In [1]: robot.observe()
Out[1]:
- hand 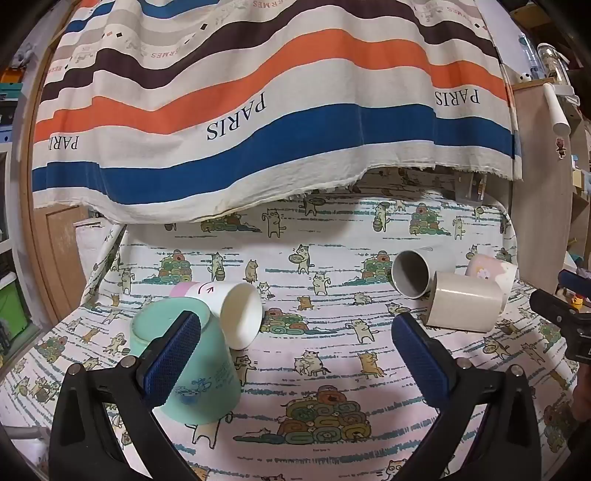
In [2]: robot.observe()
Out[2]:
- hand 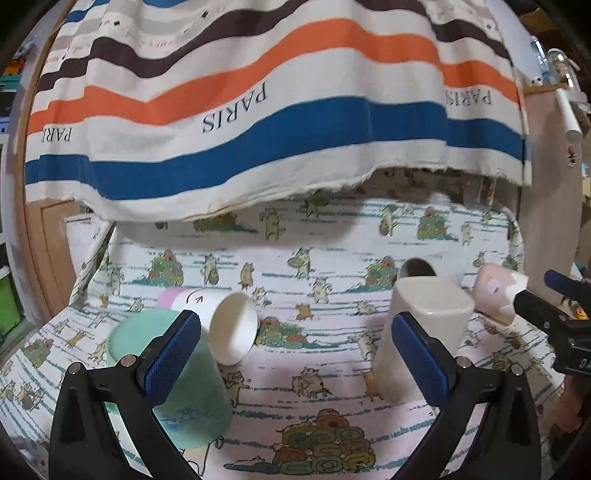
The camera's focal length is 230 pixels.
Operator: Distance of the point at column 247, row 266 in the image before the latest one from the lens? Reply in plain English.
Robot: In camera coordinates, the point at column 247, row 266 in the image before the latest one has a depth of 40.1 cm.
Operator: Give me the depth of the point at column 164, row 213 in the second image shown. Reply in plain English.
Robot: Relative to the camera, the point at column 164, row 213 in the second image shown sits at a depth of 28.4 cm.
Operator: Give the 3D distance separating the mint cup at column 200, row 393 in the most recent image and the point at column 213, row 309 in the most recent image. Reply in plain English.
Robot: The distance from the mint cup at column 200, row 393 in the most recent image to the point at column 213, row 309 in the most recent image is 8.5 cm.
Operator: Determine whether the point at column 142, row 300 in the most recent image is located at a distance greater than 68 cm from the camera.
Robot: No
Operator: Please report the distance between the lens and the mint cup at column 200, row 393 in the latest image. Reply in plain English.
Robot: The distance between the lens and the mint cup at column 200, row 393 in the latest image is 11.3 cm.
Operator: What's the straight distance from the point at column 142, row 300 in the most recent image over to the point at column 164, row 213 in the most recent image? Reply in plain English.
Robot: Going straight from the point at column 142, row 300 in the most recent image to the point at column 164, row 213 in the most recent image covers 18.1 cm.
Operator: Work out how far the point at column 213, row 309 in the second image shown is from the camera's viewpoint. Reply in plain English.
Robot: Judging by eye, the point at column 213, row 309 in the second image shown is 18.8 cm from the camera.
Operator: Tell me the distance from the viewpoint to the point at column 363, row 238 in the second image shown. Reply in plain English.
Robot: The depth of the point at column 363, row 238 in the second image shown is 37.4 cm.
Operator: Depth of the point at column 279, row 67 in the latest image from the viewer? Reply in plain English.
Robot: Judging by eye, the point at column 279, row 67 in the latest image is 23.2 cm from the camera.
